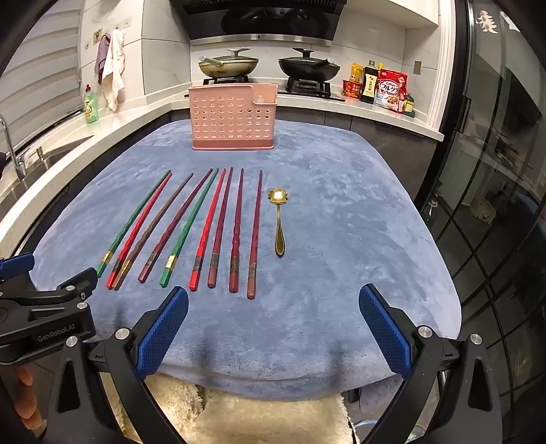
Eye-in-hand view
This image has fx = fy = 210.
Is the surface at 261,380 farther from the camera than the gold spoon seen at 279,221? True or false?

false

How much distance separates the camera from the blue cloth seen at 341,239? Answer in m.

It's about 0.260 m away.

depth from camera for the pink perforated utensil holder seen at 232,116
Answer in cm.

Looks like 38.6 cm.

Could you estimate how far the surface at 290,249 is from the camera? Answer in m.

Maybe 0.242 m.

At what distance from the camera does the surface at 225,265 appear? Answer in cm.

It's roughly 21.9 cm from the lens.

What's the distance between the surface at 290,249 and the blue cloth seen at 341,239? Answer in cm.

Around 7.0 cm.

